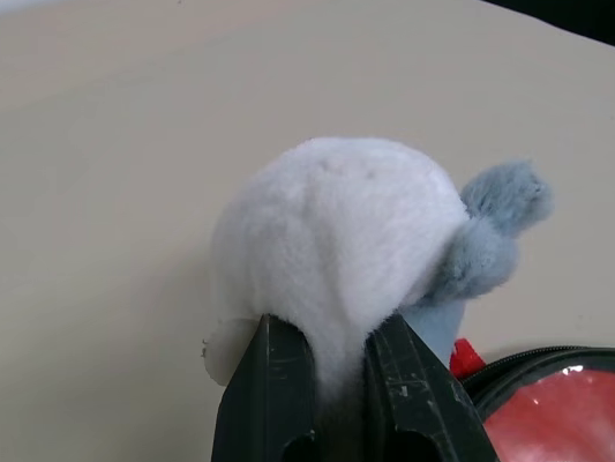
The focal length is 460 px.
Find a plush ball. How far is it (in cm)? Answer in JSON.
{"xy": [336, 239], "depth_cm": 7.6}
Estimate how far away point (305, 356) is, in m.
0.070
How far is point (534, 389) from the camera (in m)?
0.195
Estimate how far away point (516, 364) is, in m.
0.207
